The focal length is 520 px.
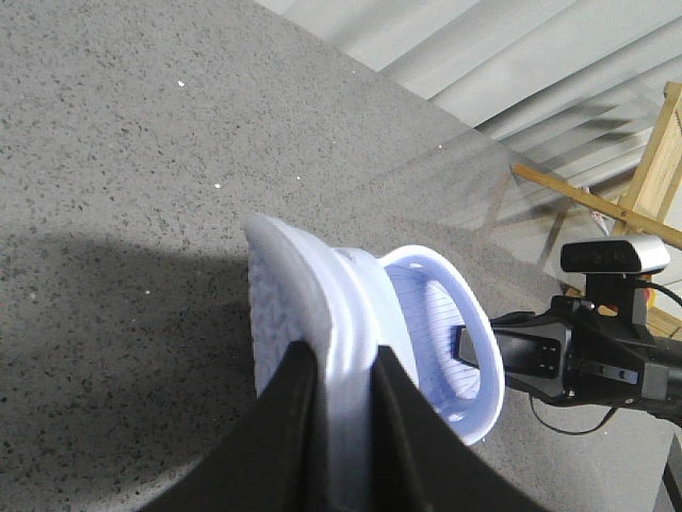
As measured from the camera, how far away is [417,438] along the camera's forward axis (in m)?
0.08

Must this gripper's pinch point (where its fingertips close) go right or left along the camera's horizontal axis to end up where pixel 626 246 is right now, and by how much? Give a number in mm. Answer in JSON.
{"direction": "right", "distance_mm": 191}

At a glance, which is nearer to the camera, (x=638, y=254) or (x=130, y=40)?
(x=130, y=40)

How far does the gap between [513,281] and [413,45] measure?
1.113ft

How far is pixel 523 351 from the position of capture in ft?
1.12

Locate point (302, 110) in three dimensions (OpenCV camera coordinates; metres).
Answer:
(-0.033, -0.103, 0.435)

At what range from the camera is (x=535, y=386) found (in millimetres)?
336

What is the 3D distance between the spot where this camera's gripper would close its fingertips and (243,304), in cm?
19.4

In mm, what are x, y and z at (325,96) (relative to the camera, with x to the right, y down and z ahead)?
(-15, -125, 476)

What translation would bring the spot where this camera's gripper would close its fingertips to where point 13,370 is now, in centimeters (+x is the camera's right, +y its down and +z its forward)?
(-12.1, 1.7, 8.0)

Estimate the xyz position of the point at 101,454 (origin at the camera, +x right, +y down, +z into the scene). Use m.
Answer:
(-0.095, 0.087, 0.211)

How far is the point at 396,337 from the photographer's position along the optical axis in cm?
13.5

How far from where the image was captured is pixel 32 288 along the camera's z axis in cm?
21.3

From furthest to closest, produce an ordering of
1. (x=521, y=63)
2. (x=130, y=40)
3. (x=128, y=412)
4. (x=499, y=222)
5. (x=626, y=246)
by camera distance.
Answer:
(x=499, y=222)
(x=521, y=63)
(x=626, y=246)
(x=130, y=40)
(x=128, y=412)

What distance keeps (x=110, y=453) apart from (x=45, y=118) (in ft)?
0.50

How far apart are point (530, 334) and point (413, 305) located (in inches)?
4.14

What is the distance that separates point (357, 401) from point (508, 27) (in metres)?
0.59

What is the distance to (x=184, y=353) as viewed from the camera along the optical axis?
25.9 centimetres

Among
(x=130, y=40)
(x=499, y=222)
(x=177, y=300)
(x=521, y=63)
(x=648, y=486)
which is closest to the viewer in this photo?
(x=177, y=300)

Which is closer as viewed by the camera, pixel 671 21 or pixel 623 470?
pixel 671 21

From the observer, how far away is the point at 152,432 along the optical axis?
9.09 inches

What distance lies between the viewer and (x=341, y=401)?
0.09 meters

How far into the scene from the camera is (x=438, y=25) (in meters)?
0.55

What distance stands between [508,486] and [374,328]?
41mm

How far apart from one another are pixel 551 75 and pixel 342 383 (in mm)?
749

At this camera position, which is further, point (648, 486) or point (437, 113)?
point (648, 486)

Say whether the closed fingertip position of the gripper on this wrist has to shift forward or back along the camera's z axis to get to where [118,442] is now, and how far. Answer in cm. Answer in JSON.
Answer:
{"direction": "forward", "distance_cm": 10.1}
